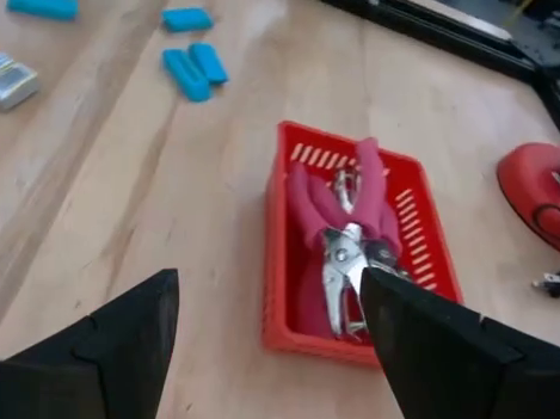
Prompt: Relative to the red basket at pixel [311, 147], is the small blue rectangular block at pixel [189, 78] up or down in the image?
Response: Up.

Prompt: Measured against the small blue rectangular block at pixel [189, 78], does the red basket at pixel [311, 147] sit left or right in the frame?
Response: Right.

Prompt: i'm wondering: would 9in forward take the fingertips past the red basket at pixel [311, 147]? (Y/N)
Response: Y.

